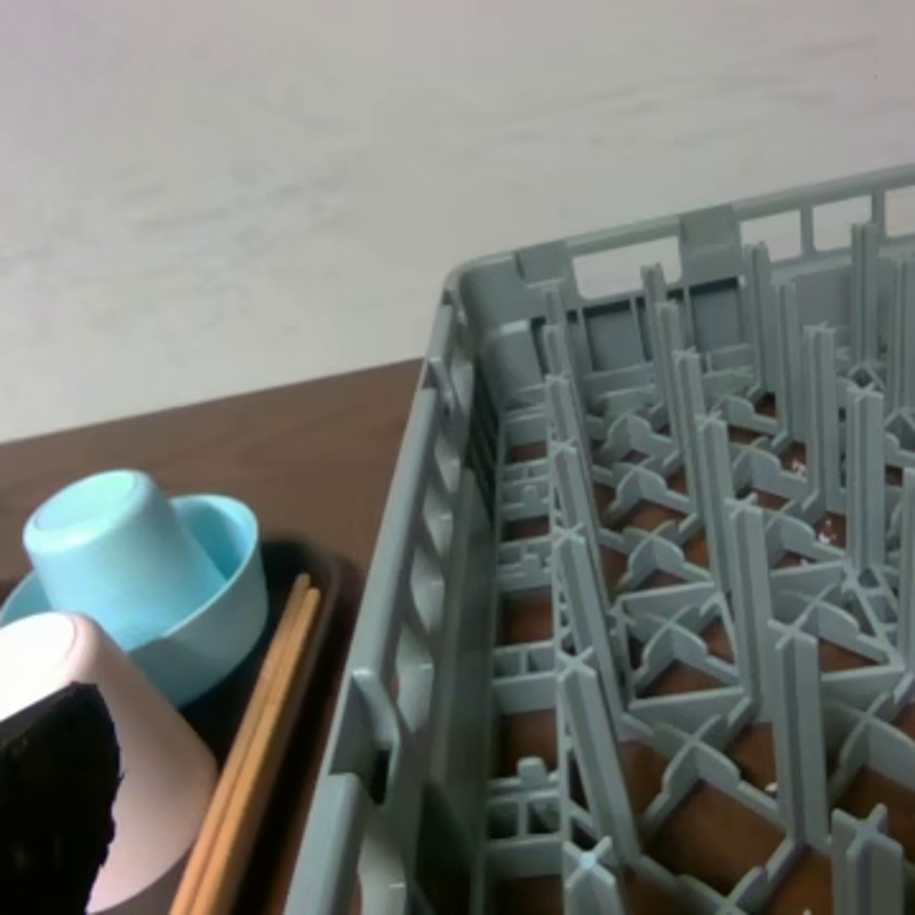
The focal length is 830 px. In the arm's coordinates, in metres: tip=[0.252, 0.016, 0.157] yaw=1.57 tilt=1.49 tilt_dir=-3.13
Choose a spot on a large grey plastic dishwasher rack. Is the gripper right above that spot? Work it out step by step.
Large grey plastic dishwasher rack: pixel (812, 474)
Going straight down, the gripper lands: below the image
Gap right in the image ≈ 0.108 m
Gap up in the image ≈ 0.259 m
Image right, in the arm's axes = (cos(yaw), sin(yaw)) = (cos(1.57), sin(1.57)) = (0.001, 1.000)
Image up, in the arm's axes = (-sin(yaw), cos(yaw)) = (-1.000, 0.001)
Move = gap right × image right + gap up × image up = 0.108 × (0.001, 1.000) + 0.259 × (-1.000, 0.001) = (-0.259, 0.108) m
Goal = tip + move = (0.252, 0.016) + (-0.259, 0.108) = (-0.007, 0.124) m
Distance to move = √((-0.259)² + 0.108²) = 0.281 m
Lined up (within 0.02 m)? 0.281 ≥ 0.02, so no
